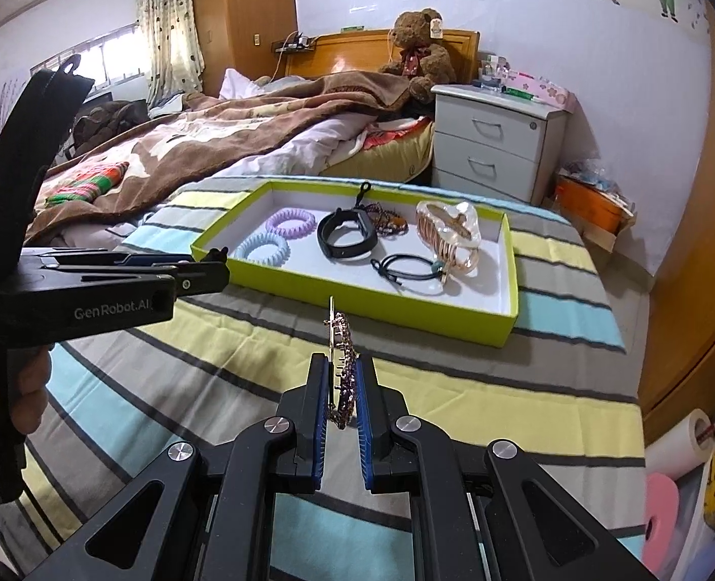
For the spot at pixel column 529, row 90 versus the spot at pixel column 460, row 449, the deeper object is the spot at pixel column 529, row 90.
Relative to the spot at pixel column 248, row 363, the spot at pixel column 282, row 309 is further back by 3.9 centimetres.
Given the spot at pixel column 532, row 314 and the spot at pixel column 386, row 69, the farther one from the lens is the spot at pixel column 386, row 69.
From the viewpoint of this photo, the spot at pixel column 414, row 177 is 113.3 centimetres away.
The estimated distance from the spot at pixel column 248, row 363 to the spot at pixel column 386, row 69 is 131.3 centimetres.
